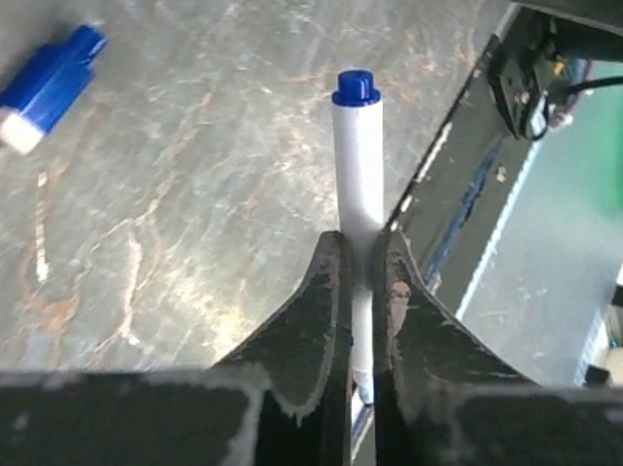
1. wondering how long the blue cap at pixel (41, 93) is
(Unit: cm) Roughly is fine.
Roughly 3 cm.
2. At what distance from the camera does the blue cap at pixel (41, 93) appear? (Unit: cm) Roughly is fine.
Roughly 18 cm.
